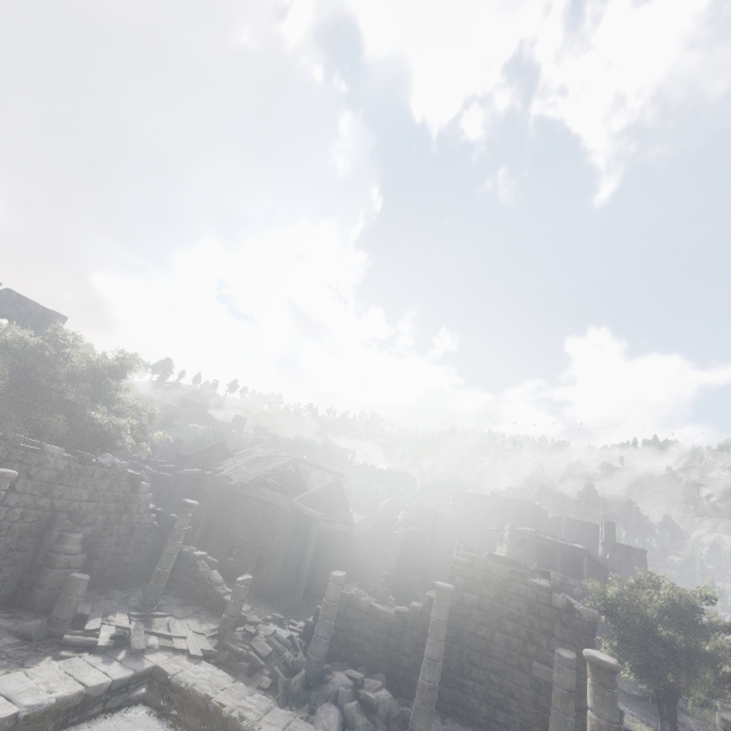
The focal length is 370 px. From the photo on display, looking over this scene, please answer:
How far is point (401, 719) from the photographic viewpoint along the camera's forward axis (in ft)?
34.8

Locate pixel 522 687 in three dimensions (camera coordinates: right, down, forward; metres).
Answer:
(5.13, 10.49, 11.93)

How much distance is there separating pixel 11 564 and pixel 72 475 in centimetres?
286

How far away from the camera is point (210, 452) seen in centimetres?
3503

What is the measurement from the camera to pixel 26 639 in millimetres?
9797

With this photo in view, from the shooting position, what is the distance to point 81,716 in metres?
8.02

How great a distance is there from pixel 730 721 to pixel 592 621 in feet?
11.7

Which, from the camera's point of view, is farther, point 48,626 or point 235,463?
point 235,463

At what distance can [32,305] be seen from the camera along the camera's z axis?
29.8 metres

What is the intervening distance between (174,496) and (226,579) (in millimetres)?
9199

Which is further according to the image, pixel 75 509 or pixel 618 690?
pixel 618 690

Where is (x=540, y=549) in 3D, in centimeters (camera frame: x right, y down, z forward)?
(1784, 1877, 3719)

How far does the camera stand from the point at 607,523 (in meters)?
49.6

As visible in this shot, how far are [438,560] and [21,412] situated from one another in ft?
114

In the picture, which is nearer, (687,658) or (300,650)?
(300,650)

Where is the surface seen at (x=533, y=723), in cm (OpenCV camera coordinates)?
(530, 1127, 1151)

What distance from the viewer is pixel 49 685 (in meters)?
7.69

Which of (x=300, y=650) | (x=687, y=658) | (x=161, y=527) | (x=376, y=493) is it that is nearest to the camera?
(x=300, y=650)

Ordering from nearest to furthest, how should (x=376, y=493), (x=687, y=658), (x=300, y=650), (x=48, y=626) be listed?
(x=48, y=626) < (x=300, y=650) < (x=687, y=658) < (x=376, y=493)

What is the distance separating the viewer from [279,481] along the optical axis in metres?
34.9

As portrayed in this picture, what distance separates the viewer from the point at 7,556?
11.3 meters

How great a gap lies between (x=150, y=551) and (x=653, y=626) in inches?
998

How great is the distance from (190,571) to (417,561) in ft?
86.3
